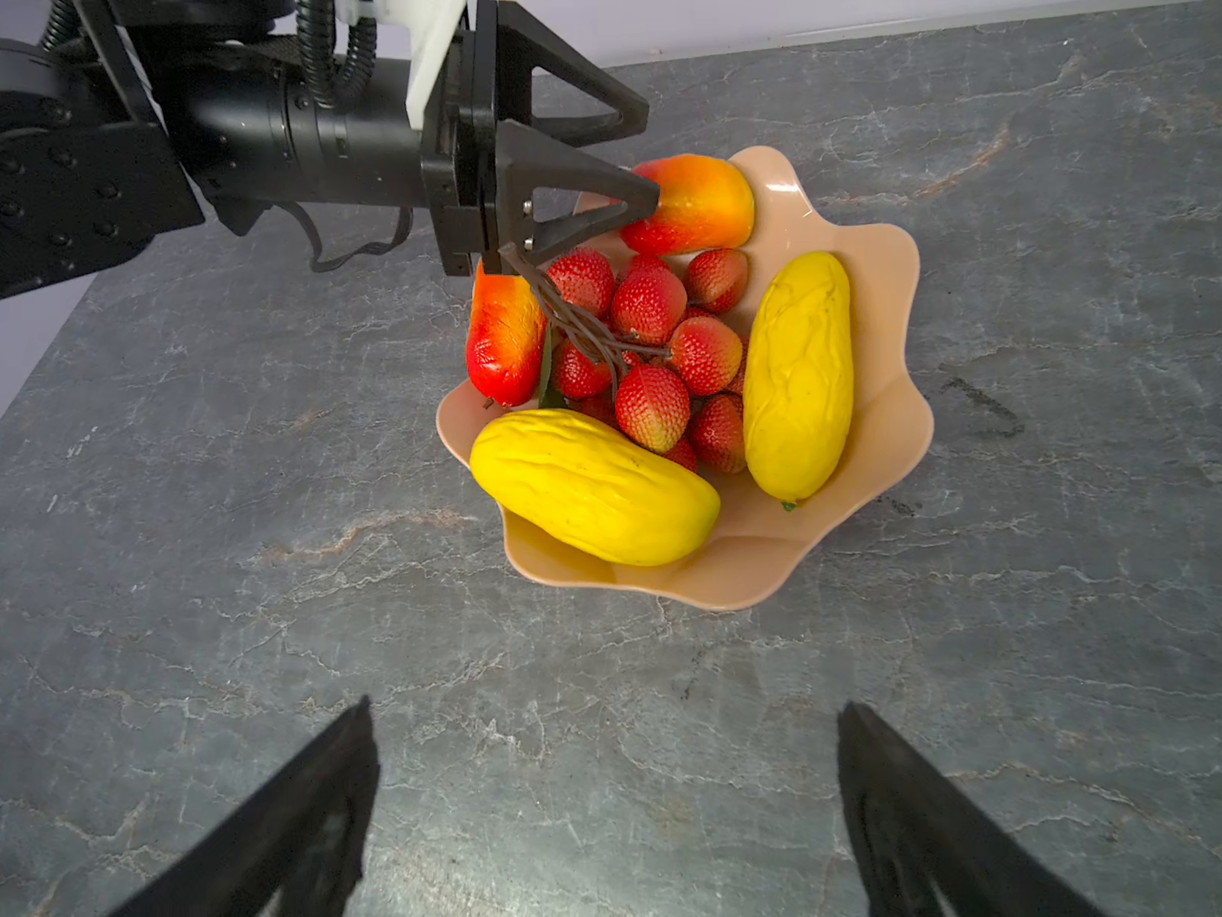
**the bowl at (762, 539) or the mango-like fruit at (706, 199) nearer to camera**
the bowl

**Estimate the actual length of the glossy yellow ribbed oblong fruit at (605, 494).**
11.4cm

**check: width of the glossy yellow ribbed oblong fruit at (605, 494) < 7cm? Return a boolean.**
true

